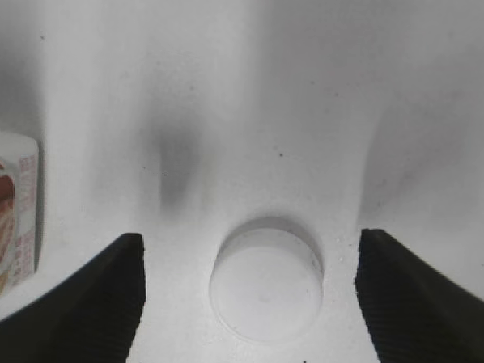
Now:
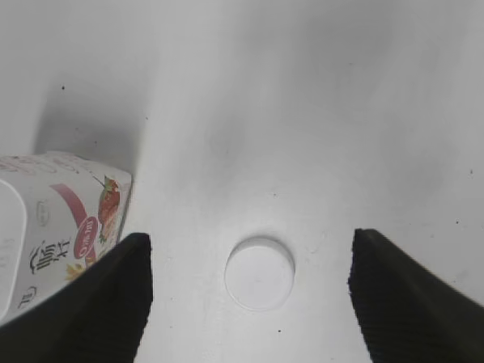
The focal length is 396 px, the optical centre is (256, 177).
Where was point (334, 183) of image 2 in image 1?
[387, 130]
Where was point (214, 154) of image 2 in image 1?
[171, 95]
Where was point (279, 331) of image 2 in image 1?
[305, 362]
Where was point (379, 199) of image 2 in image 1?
[471, 151]
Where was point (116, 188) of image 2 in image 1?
[1, 171]
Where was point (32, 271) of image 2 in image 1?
out of view
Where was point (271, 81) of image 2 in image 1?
out of view
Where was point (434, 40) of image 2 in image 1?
out of view
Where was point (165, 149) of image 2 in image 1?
[85, 92]
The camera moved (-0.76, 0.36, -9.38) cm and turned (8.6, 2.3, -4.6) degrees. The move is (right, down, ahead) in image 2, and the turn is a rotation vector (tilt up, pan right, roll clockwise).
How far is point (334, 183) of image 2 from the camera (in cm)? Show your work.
Same point in image 1: (387, 130)
Lens distortion: small
With the camera's turn undone = (387, 130) rotated by (-8.6, -2.3, 4.6) degrees = (370, 200)
Shift in x = 370 − 334 = 36 px
Pixels from centre = 370 − 256 = 114 px
Depth = (focal length × move right − pixels from centre × move ahead) / shift = (396 × (-0.76) − 114 × (-9.38)) / 36 = (-300.96 − (-1069.32)) / 36 = 768.36 / 36 = 21.3 cm
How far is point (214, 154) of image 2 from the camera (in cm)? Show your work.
Same point in image 1: (171, 95)
Lens distortion: small
With the camera's turn undone = (171, 95) rotated by (-8.6, -2.3, 4.6) degrees = (161, 148)
Shift in x = 161 − 214 = -53 px
Pixels from centre = 161 − 256 = -95 px
Depth = (focal length × move right − pixels from centre × move ahead) / shift = (396 × (-0.76) − (-95) × (-9.38)) / (-53) = (-300.96 − 891.1) / (-53) = -1192.06 / (-53) = 22.5 cm
